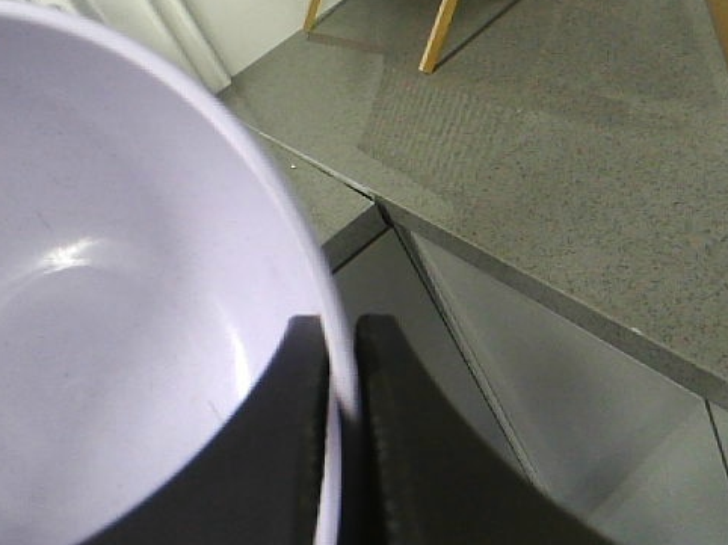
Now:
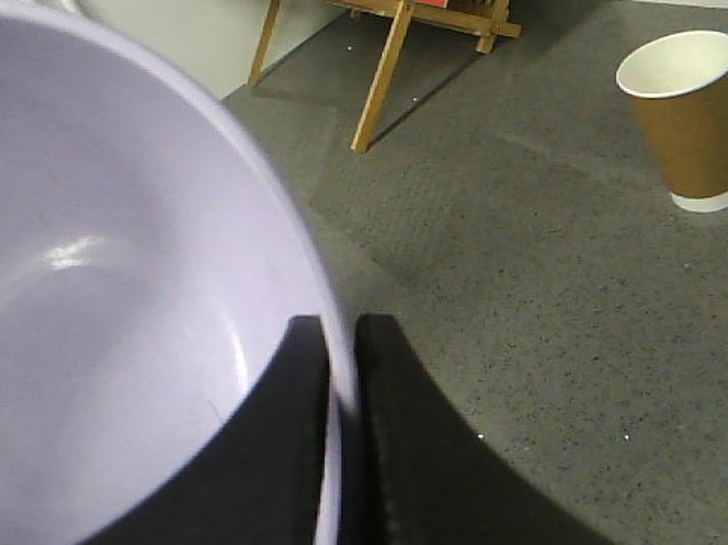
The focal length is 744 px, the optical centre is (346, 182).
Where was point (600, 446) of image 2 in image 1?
[685, 263]
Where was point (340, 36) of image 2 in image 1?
out of view
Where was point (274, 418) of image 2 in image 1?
on the gripper
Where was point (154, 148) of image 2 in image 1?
moved
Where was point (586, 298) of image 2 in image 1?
[660, 162]
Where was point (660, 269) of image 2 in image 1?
[726, 134]
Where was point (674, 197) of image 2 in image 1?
out of view
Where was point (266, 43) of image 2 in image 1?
out of view
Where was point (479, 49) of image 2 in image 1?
out of view
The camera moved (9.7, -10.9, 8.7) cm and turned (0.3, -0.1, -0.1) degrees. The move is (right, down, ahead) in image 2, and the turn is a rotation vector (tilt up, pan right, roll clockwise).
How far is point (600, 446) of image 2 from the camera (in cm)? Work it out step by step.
Match in image 1: (685, 263)
Lens distortion: small
Corrected for the turn = (685, 263) rotated by (-0.3, 0.1, 0.1) degrees = (687, 268)
Parallax in y = 268 - 446 = -178 px
Pixels from centre = 268 - 182 = 86 px
Depth = (focal length × move down - pixels from centre × move ahead) / parallax = (744 × (-10.9) - 86 × 8.7) / (-178) = (-8109.6 - 748.2) / (-178) = -8857.8 / (-178) = 49.8 cm
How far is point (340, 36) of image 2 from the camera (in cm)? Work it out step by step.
Match in image 1: out of view, so can't triangulate
Estimated depth ≈ 134.0 cm
